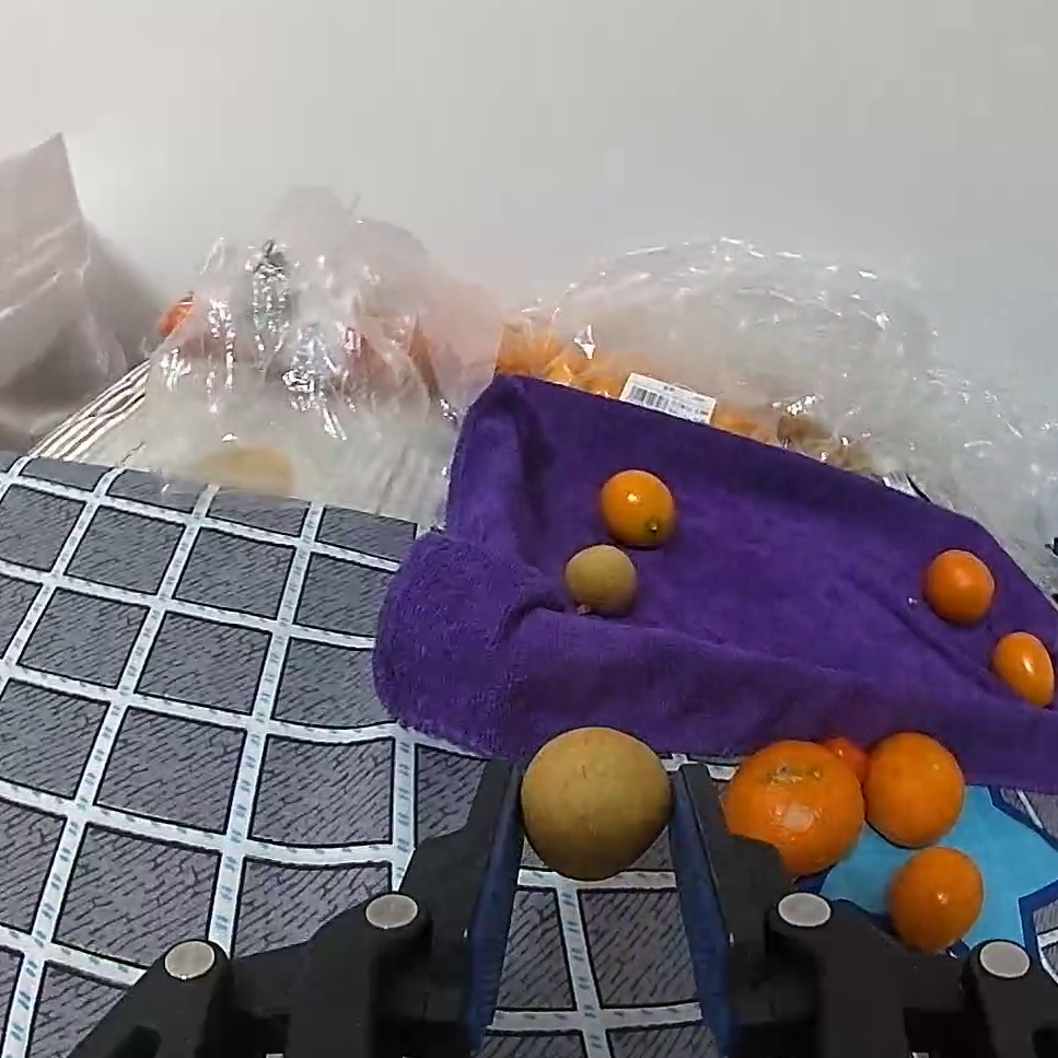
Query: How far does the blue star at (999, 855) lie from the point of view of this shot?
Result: 21.1 centimetres
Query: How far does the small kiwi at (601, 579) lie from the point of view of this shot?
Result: 23.6 centimetres
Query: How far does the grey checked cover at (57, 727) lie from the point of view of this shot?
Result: 13.7 centimetres
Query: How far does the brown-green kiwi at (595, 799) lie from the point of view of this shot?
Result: 10.6 centimetres
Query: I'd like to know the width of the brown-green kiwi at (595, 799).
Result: 2.6 centimetres
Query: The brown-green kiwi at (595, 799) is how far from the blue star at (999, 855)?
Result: 19.7 centimetres
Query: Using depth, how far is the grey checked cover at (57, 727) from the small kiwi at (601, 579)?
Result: 18.2 centimetres
